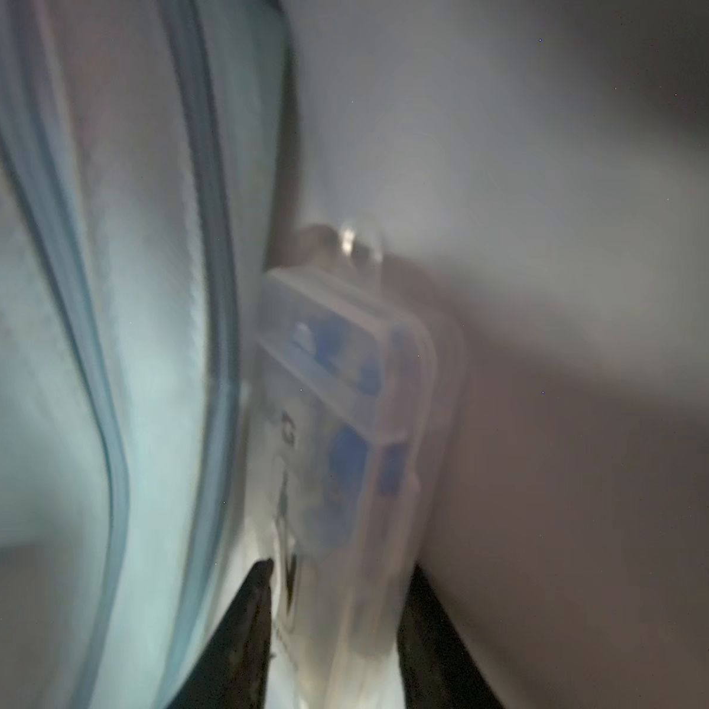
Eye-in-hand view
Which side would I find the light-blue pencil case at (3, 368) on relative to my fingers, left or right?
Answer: left
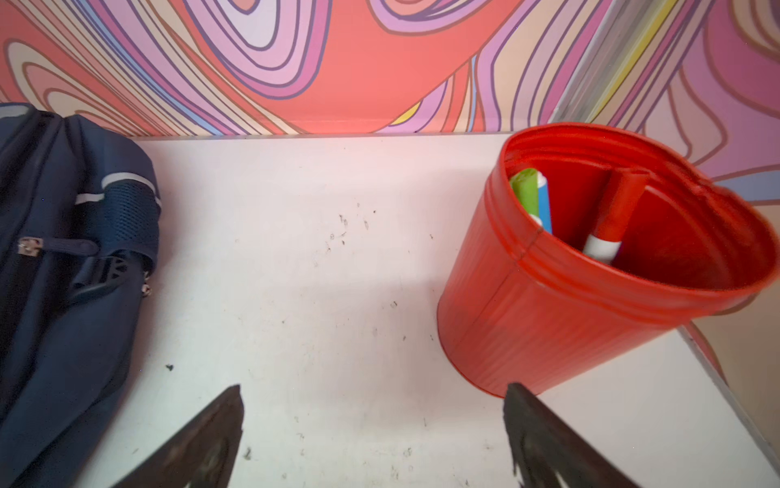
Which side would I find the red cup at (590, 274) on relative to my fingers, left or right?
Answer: right
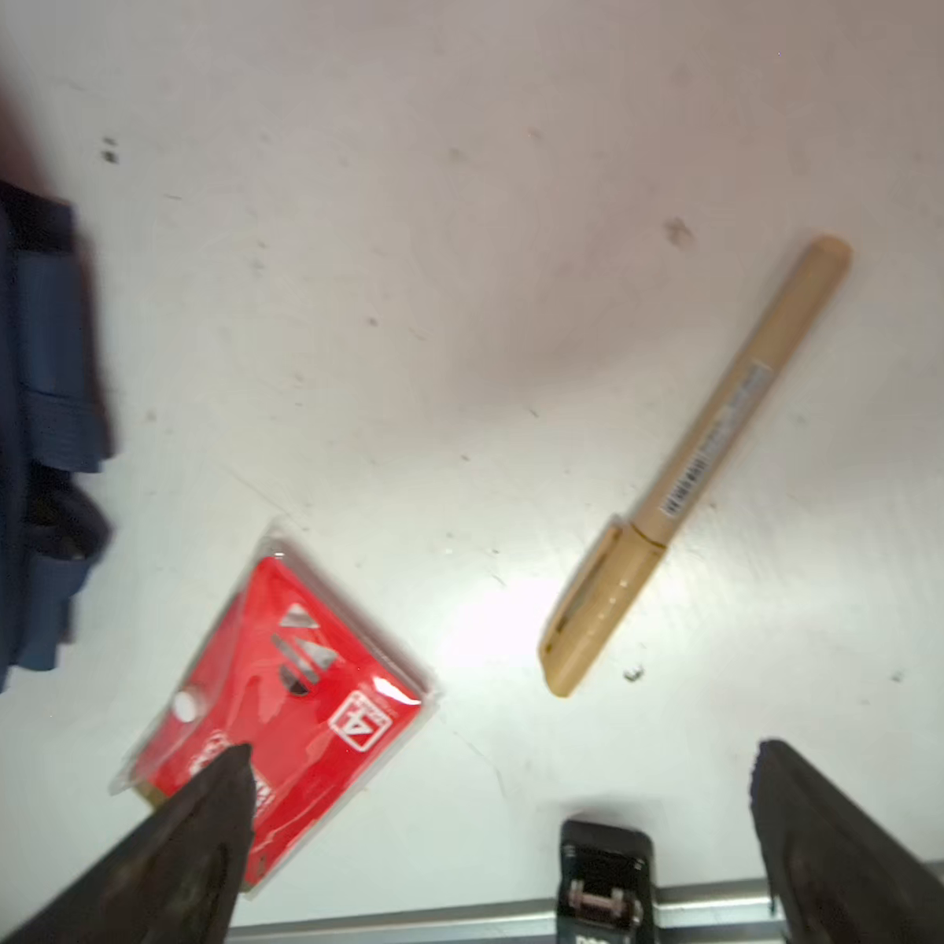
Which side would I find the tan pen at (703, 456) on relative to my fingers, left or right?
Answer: right
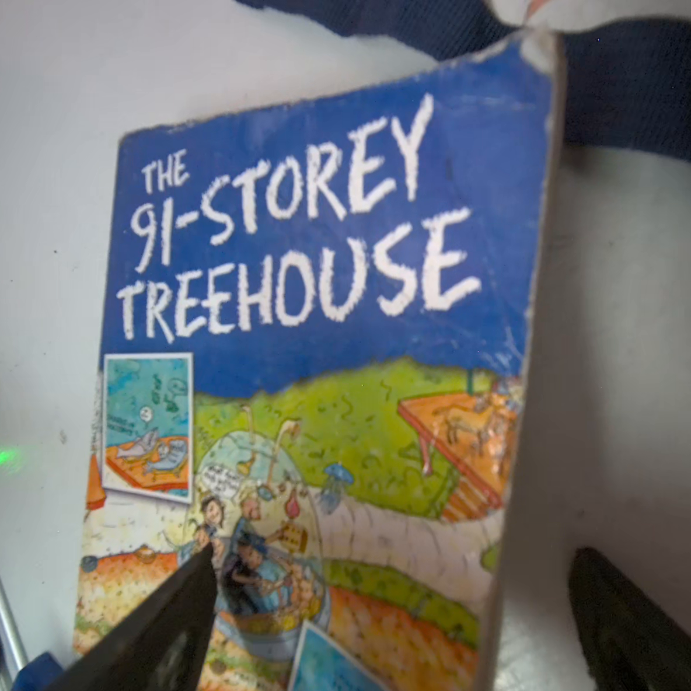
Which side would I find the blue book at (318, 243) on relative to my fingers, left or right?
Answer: left
